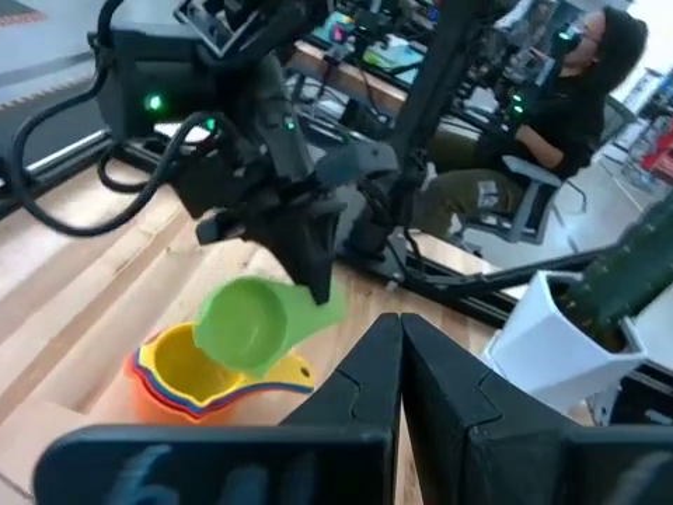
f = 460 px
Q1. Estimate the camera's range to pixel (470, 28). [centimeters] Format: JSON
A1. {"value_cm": 44.2}

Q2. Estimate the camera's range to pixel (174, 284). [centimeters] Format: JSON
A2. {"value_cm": 48.9}

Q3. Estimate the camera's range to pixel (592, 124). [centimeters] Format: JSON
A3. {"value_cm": 174.3}

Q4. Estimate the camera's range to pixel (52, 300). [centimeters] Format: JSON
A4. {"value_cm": 41.8}

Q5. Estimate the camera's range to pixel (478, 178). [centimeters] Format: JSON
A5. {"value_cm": 189.3}

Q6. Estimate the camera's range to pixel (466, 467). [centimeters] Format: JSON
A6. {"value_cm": 5.9}

